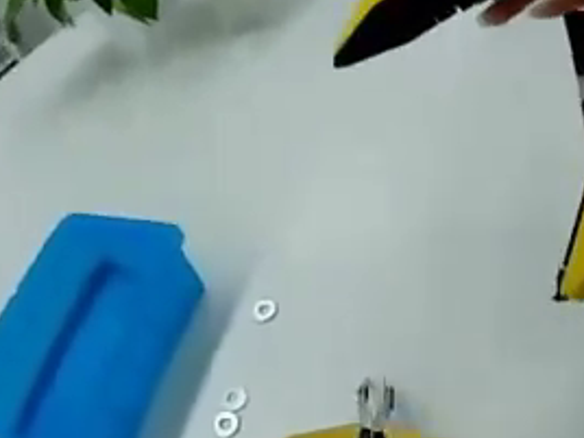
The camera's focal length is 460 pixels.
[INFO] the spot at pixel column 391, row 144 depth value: 14 in
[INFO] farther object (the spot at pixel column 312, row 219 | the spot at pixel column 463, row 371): The spot at pixel column 312, row 219
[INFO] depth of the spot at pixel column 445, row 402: 8 in
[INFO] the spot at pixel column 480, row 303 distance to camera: 9 in
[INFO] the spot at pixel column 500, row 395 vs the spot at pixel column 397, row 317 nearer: The spot at pixel column 500, row 395
